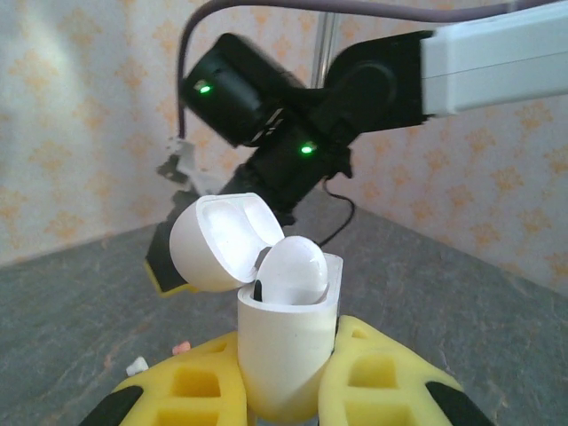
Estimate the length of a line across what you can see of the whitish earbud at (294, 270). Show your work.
Actual size ~ 1.4 cm
Edges: (259, 268), (327, 272)
Size in pixels = sqrt((327 - 259)**2 + (272 - 268)**2) = 68 px
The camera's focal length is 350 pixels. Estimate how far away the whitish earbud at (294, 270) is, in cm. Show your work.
Distance from the camera = focal length * actual size / size in pixels = 350 * 1.4 / 68 = 7.2 cm
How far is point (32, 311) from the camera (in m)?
0.47
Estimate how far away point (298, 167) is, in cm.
26.1
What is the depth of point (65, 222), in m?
0.60
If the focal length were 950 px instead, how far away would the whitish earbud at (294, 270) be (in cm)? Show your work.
Distance from the camera = focal length * actual size / size in pixels = 950 * 1.4 / 68 = 19.6 cm
